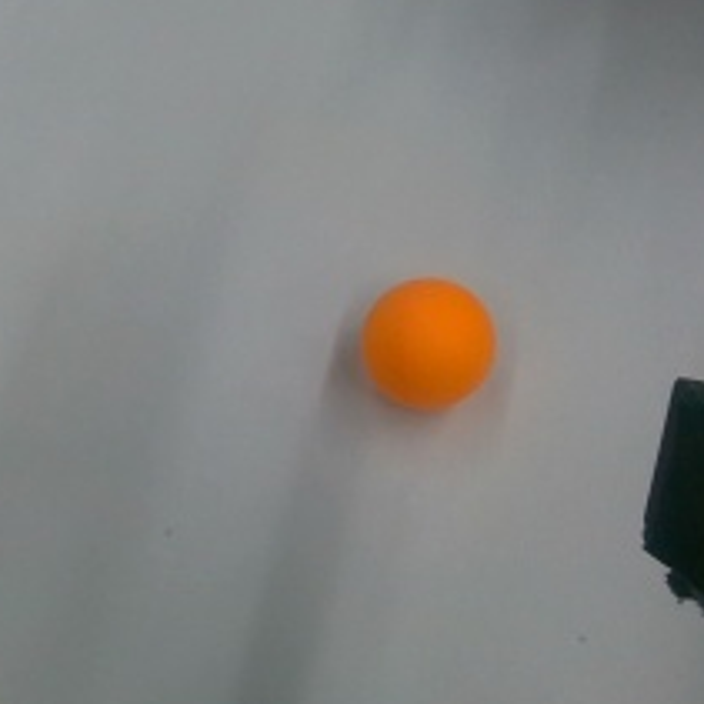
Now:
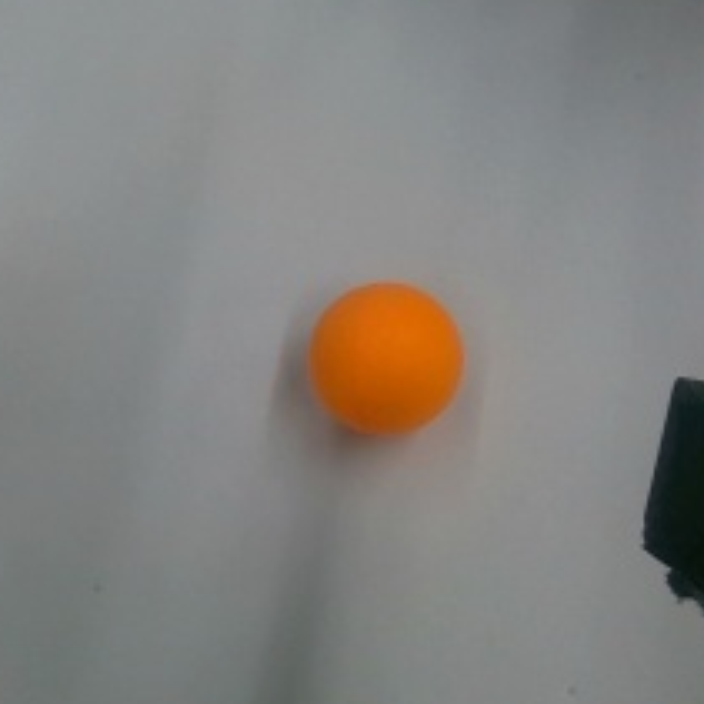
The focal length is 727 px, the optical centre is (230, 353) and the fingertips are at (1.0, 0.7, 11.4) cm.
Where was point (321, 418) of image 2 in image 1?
[364, 404]
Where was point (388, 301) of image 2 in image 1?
[430, 297]
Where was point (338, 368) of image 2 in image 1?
[381, 358]
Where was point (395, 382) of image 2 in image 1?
[431, 370]
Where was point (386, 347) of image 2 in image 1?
[424, 338]
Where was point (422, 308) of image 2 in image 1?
[460, 303]
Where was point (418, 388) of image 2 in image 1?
[452, 376]
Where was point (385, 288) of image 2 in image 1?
[428, 284]
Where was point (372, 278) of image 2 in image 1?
[415, 275]
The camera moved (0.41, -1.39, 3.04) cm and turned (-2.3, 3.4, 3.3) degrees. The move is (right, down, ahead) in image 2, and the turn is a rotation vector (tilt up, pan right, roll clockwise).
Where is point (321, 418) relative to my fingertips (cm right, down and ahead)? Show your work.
Same point in image 1: (364, 404)
Lens distortion: small
Without the rotation = (364, 404) rotated by (2.3, -3.4, -3.3) degrees = (321, 368)
Shift in y = 368 - 418 = -50 px
Pixels from centre = 368 - 353 = 15 px
Depth = (focal length * move down - pixels from centre * move ahead) / shift = (727 * (-1.39) - 15 * 3.04) / (-50) = (-1010.53 - 45.6) / (-50) = -1056.13 / (-50) = 21.1 cm
Right of the camera = (x - centre x) * depth / focal length = (321 - 230) * 21.1 / 727 = 2.6 cm
Down from the camera = (y - centre y) * depth / focal length = (418 - 353) * 21.1 / 727 = 1.9 cm
From the fingertips = (right, down, depth) - fingertips = (2.6, 1.9, 21.1) - (1.0, 0.7, 11.4) = (1.6, 1.2, 9.7) cm
Would the fingertips close on that exact spot? no
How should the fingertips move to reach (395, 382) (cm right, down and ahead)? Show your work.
Same point in image 1: (431, 370)
Lens distortion: small
Without the rotation = (431, 370) rotated by (2.3, -3.4, -3.3) degrees = (385, 331)
Shift in y = 331 - 382 = -51 px
Pixels from centre = 331 - 353 = -22 px
Depth = (focal length * move down - pixels from centre * move ahead) / shift = (727 * (-1.39) - (-22) * 3.04) / (-51) = (-1010.53 - (-66.88)) / (-51) = -943.65 / (-51) = 18.5 cm
Right of the camera = (x - centre x) * depth / focal length = (395 - 230) * 18.5 / 727 = 4.2 cm
Down from the camera = (y - centre y) * depth / focal length = (382 - 353) * 18.5 / 727 = 0.7 cm
From the fingertips = (right, down, depth) - fingertips = (4.2, 0.7, 18.5) - (1.0, 0.7, 11.4) = (3.2, 0.0, 7.1) cm
Would the fingertips close on that exact spot? no
